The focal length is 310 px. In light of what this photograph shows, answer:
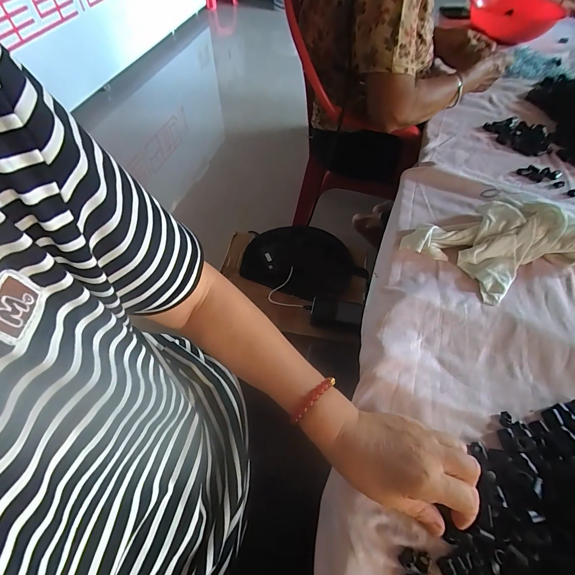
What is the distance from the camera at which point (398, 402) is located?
35.5cm

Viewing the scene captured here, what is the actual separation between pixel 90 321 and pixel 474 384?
398 millimetres

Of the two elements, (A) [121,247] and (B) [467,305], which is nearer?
(A) [121,247]

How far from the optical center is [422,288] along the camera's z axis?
43.3 centimetres

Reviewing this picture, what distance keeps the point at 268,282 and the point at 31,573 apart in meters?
0.62

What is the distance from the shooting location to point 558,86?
0.68 m

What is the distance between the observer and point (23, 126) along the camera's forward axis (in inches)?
5.68

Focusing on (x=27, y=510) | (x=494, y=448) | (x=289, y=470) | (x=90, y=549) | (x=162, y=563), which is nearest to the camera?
(x=27, y=510)

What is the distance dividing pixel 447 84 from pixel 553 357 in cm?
50.6

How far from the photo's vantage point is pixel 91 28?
1288 mm

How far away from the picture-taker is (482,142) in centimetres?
60.3

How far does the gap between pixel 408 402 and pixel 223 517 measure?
22.4 centimetres

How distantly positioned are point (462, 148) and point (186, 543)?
28.47 inches

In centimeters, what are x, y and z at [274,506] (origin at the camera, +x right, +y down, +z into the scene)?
(-2.6, 41.8, 59.7)

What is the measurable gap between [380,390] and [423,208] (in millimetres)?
326

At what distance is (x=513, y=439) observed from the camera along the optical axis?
329mm

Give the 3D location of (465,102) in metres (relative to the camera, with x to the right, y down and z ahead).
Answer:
(0.381, -0.394, 0.668)

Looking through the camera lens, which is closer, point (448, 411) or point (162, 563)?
point (162, 563)

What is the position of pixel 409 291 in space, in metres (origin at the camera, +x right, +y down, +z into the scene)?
(0.167, 0.006, 0.427)

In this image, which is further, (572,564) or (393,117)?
(393,117)

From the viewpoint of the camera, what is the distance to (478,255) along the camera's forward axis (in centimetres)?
44.9

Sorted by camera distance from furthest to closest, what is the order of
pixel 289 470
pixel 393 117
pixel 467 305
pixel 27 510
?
pixel 289 470 > pixel 393 117 > pixel 467 305 > pixel 27 510

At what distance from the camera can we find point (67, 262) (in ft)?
0.60
